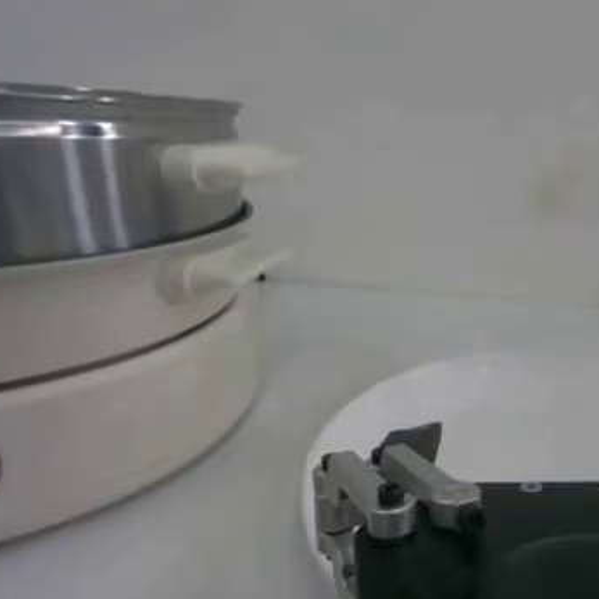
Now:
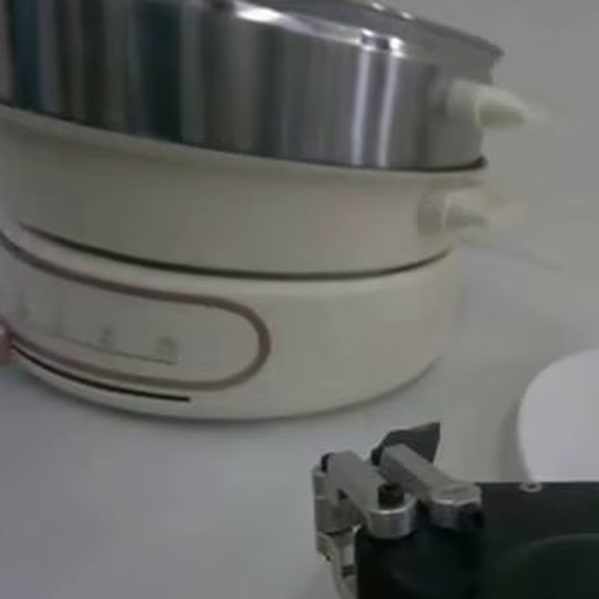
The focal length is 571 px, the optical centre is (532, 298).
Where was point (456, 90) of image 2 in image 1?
[166, 161]
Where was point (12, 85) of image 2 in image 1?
out of view
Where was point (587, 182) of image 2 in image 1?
[401, 200]
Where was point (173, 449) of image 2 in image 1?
out of view
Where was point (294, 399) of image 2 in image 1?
[54, 507]
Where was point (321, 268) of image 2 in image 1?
[49, 367]
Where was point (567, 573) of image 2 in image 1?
on the gripper
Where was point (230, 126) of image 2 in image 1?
out of view
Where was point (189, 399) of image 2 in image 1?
out of view
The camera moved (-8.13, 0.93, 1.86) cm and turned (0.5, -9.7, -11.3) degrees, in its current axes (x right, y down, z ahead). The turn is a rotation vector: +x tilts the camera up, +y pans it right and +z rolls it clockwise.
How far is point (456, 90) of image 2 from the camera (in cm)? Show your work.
In image 1: (166, 161)
Lens distortion: small
Without the rotation = (166, 161) rotated by (-0.5, 9.7, 11.3) degrees = (320, 123)
Disparity in x = 320 - 456 = -136 px
Pixels from centre = 320 - 532 = -212 px
Depth = (focal length * move right - pixels from centre * move ahead) / disparity = (571 * (-8.13) - (-212) * 1.86) / (-136) = (-4642.23 - (-394.32)) / (-136) = -4247.91 / (-136) = 31.2 cm
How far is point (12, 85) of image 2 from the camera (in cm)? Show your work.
In image 1: out of view, so can't triangulate
Depth by eye ≈ 24.2 cm
